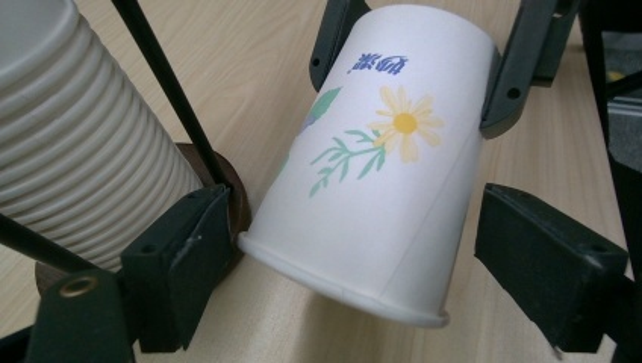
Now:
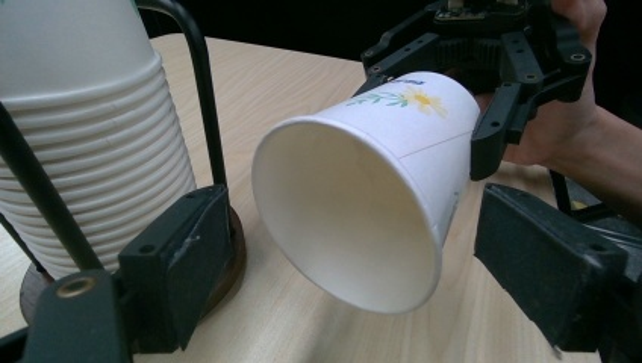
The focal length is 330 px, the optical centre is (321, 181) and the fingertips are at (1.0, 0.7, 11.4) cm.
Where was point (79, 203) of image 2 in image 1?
[35, 211]
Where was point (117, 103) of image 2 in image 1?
[27, 92]
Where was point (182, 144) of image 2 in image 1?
[143, 109]
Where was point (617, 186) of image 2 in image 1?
out of view
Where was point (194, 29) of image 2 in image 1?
out of view
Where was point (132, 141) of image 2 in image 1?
[71, 130]
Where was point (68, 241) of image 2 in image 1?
[44, 255]
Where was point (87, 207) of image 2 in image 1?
[49, 212]
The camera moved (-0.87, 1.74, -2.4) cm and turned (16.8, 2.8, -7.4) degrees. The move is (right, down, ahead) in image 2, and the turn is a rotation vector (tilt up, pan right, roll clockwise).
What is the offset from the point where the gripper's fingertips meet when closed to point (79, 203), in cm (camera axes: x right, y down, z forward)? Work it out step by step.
Match in image 1: (35, 211)
Lens distortion: small
With the camera's turn undone = (35, 211) rotated by (-16.8, -2.8, 7.4) degrees = (-21, 274)
Parallax in x = -21 − 79 = -100 px
Pixels from centre = -21 − 321 = -342 px
Depth = (focal length × move right − pixels from centre × move ahead) ÷ parallax = (330 × (-0.87) − (-342) × (-2.4)) ÷ (-100) = (-287.1 − 820.8) ÷ (-100) = -1107.9 ÷ (-100) = 11.1 cm
Right of the camera = (x − centre x) × depth ÷ focal length = (79 − 321) × 11.1 ÷ 330 = -8.1 cm
Down from the camera = (y − centre y) × depth ÷ focal length = (203 − 181) × 11.1 ÷ 330 = 0.7 cm
From the fingertips = (right, down, depth) − fingertips = (-8.1, 0.7, 11.1) − (1.0, 0.7, 11.4) = (-9.1, 0.0, -0.3) cm
Is that point where the fingertips would close? no
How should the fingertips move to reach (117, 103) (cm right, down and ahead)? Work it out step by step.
Match in image 1: (27, 92)
Lens distortion: small
With the camera's turn undone = (27, 92) rotated by (-16.8, -2.8, 7.4) degrees = (21, 151)
Parallax in x = 21 − 117 = -96 px
Pixels from centre = 21 − 321 = -300 px
Depth = (focal length × move right − pixels from centre × move ahead) ÷ parallax = (330 × (-0.87) − (-300) × (-2.4)) ÷ (-96) = (-287.1 − 720) ÷ (-96) = -1007.1 ÷ (-96) = 10.5 cm
Right of the camera = (x − centre x) × depth ÷ focal length = (117 − 321) × 10.5 ÷ 330 = -6.5 cm
Down from the camera = (y − centre y) × depth ÷ focal length = (103 − 181) × 10.5 ÷ 330 = -2.5 cm
From the fingertips = (right, down, depth) − fingertips = (-6.5, -2.5, 10.5) − (1.0, 0.7, 11.4) = (-7.5, -3.2, -0.9) cm
Is that point where the fingertips would close? no
